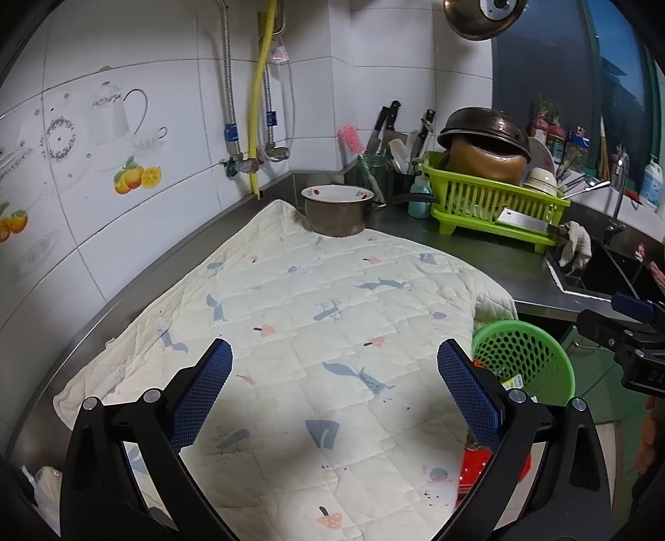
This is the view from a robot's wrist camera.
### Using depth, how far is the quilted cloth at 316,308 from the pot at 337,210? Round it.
approx. 26 cm

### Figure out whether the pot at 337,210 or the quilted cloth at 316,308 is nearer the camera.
the quilted cloth

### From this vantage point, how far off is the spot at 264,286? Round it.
approx. 49 cm

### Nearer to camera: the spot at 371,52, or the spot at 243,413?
the spot at 243,413

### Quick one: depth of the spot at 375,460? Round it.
approx. 23 cm

